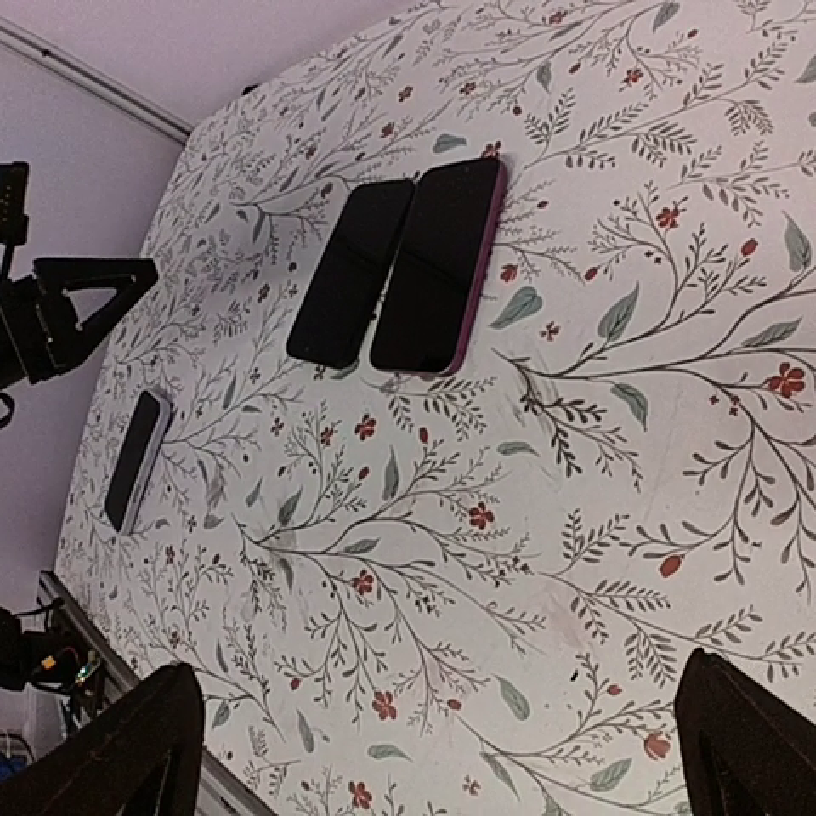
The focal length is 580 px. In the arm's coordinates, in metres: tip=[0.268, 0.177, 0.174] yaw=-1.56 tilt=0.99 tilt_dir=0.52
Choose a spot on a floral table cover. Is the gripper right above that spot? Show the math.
Floral table cover: pixel (437, 594)
Where the gripper would land: (675, 641)
Error right in the picture: about -0.124 m
Error up in the picture: about 0.031 m
Picture right, in the arm's axes = (cos(yaw), sin(yaw)) = (cos(-1.56), sin(-1.56)) = (0.011, -1.000)
Picture up, in the arm's axes = (-sin(yaw), cos(yaw)) = (1.000, 0.011)
Move = error right * picture right + error up * picture up = -0.124 * (0.011, -1.000) + 0.031 * (1.000, 0.011) = (0.030, 0.124) m
Goal = tip + move = (0.268, 0.177) + (0.030, 0.124) = (0.298, 0.301) m
Length of the move = sqrt(0.030^2 + 0.124^2) = 0.128 m
Lined up (within 0.02 m)? 0.128 >= 0.02, so no
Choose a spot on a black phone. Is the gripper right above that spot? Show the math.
Black phone: pixel (328, 332)
Where the gripper would land: (675, 641)
Error right in the picture: about -0.205 m
Error up in the picture: about 0.210 m
Picture right, in the arm's axes = (cos(yaw), sin(yaw)) = (cos(-1.56), sin(-1.56)) = (0.011, -1.000)
Picture up, in the arm's axes = (-sin(yaw), cos(yaw)) = (1.000, 0.011)
Move = error right * picture right + error up * picture up = -0.205 * (0.011, -1.000) + 0.210 * (1.000, 0.011) = (0.208, 0.207) m
Goal = tip + move = (0.268, 0.177) + (0.208, 0.207) = (0.476, 0.384) m
Length of the move = sqrt(0.208^2 + 0.207^2) = 0.293 m
Lined up (within 0.02 m)? 0.293 >= 0.02, so no
